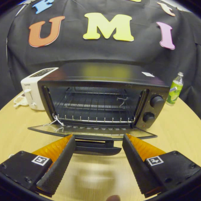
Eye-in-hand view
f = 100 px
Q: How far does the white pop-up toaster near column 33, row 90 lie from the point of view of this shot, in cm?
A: 29.8 centimetres
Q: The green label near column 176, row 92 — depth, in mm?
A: 365 millimetres
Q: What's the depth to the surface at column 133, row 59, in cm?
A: 58.7 centimetres
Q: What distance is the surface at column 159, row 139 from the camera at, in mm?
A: 243 millimetres
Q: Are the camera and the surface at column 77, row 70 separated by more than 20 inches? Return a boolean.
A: false
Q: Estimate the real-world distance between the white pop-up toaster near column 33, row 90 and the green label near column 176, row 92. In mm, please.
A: 635 millimetres
